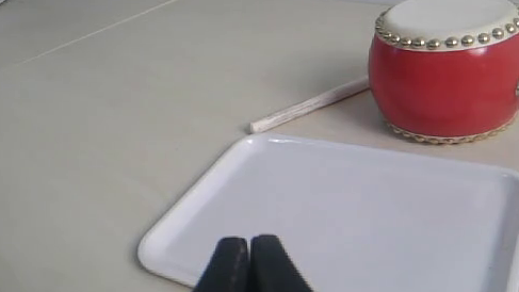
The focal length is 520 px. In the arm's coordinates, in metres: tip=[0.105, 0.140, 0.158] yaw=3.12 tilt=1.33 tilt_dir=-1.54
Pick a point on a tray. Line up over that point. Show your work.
Tray: pixel (408, 241)
Spot straight below the gripper: below the image
Gap right in the image: about 0.090 m
Gap up in the image: about 0.189 m
Image right, in the arm's axes = (cos(yaw), sin(yaw)) = (cos(3.12), sin(3.12)) = (-1.000, 0.022)
Image up, in the arm's axes = (-sin(yaw), cos(yaw)) = (-0.022, -1.000)
Move = gap right * image right + gap up * image up = 0.090 * (-1.000, 0.022) + 0.189 * (-0.022, -1.000) = (-0.094, -0.187) m
Goal = tip + move = (0.105, 0.140) + (-0.094, -0.187) = (0.011, -0.047) m
Distance to move = sqrt((-0.094)^2 + (-0.187)^2) = 0.209 m
Lined up already (within 0.02 m)? 0.209 >= 0.02, so no
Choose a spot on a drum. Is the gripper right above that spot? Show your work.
Drum: pixel (451, 60)
Spot straight below the gripper: below the image
Gap right in the image: about 0.151 m
Gap up in the image: about 0.304 m
Image right, in the arm's axes = (cos(yaw), sin(yaw)) = (cos(3.12), sin(3.12)) = (-1.000, 0.022)
Image up, in the arm's axes = (-sin(yaw), cos(yaw)) = (-0.022, -1.000)
Move = gap right * image right + gap up * image up = 0.151 * (-1.000, 0.022) + 0.304 * (-0.022, -1.000) = (-0.158, -0.301) m
Goal = tip + move = (0.105, 0.140) + (-0.158, -0.301) = (-0.053, -0.161) m
Distance to move = sqrt((-0.158)^2 + (-0.301)^2) = 0.340 m
Lined up (within 0.02 m)? 0.340 >= 0.02, so no
